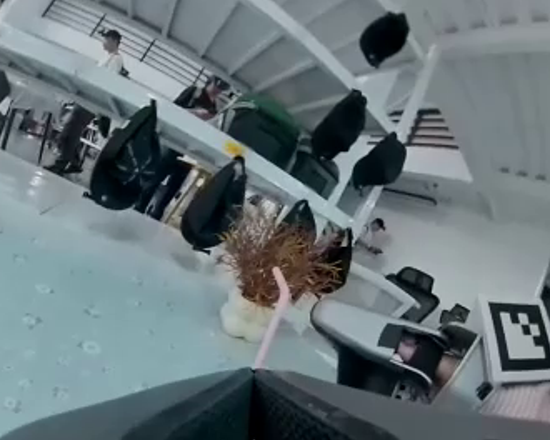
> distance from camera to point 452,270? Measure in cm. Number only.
358.7
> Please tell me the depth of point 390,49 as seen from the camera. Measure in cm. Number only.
81.4
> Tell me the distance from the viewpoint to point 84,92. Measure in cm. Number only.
83.1
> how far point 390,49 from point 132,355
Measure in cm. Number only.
114.2
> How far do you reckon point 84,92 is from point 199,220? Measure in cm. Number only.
83.2
